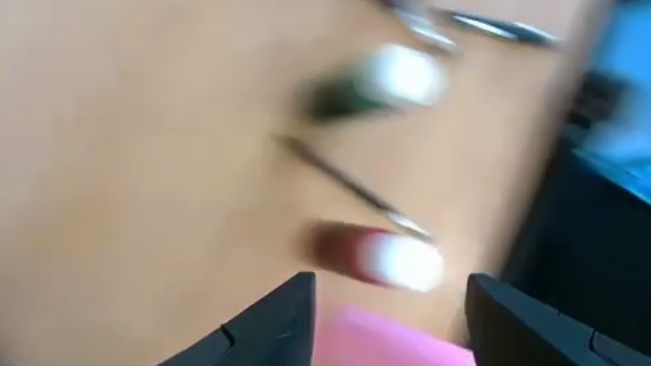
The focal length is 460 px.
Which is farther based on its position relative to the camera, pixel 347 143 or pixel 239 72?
pixel 347 143

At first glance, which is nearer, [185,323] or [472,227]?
[185,323]

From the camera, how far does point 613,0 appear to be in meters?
0.49

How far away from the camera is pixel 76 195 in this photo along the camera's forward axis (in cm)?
25.3

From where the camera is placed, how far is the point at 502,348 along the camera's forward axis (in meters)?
0.08

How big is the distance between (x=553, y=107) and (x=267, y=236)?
0.32m

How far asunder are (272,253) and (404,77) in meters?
0.14

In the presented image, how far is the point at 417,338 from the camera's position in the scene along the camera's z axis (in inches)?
10.14

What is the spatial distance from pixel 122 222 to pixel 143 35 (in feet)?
0.35

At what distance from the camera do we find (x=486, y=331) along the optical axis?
0.09 metres

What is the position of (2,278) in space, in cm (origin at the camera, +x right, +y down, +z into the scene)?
(-16.5, 4.9, 23.6)

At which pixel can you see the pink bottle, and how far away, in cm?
[407, 363], 24.3 cm

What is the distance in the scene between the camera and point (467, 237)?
389 millimetres

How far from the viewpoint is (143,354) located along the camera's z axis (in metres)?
0.27

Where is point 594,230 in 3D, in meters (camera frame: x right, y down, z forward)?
(0.269, 0.047, 0.436)

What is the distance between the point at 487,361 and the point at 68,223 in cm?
23.6

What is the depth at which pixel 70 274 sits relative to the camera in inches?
9.85

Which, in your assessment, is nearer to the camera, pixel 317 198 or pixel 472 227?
pixel 317 198
